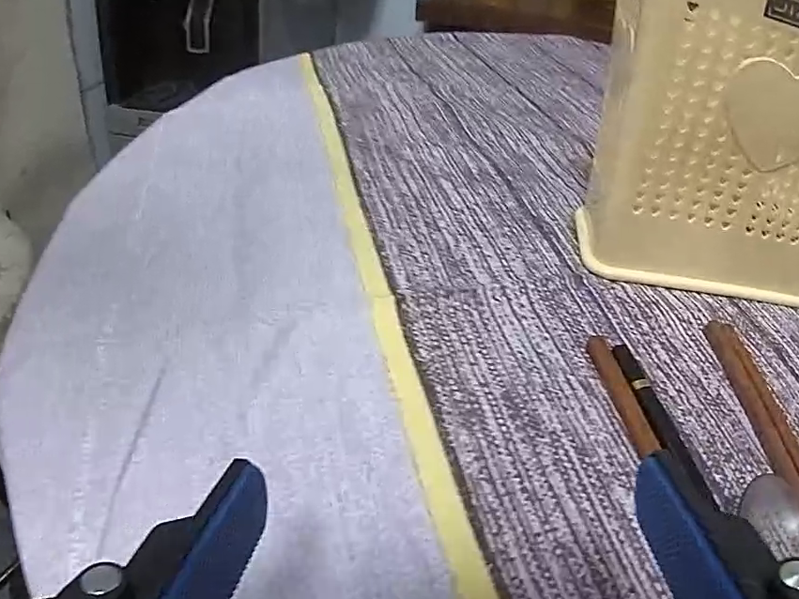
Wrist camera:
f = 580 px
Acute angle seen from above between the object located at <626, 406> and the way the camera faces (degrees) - 10 degrees
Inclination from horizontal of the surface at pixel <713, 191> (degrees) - 86 degrees
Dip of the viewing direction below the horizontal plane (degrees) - 40 degrees
